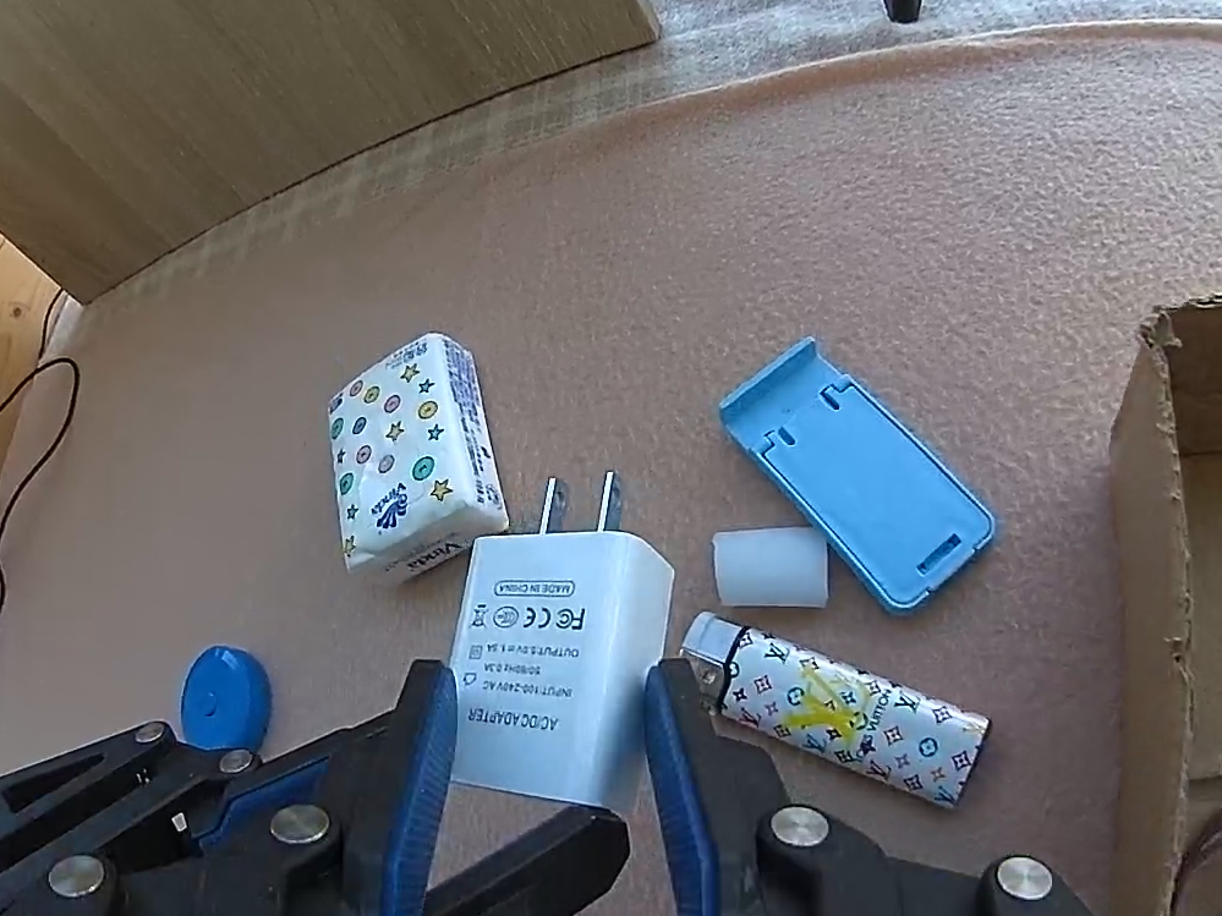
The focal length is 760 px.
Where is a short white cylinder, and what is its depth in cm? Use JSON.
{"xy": [771, 566], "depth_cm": 18.3}
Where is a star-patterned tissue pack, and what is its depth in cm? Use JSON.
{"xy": [416, 454], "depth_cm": 23.6}
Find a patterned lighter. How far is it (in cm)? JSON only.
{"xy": [838, 723], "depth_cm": 16.1}
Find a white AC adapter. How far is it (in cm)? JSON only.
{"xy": [563, 656], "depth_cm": 12.1}
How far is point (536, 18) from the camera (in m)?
0.30
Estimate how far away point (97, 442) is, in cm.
44.9
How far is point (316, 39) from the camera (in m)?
0.32
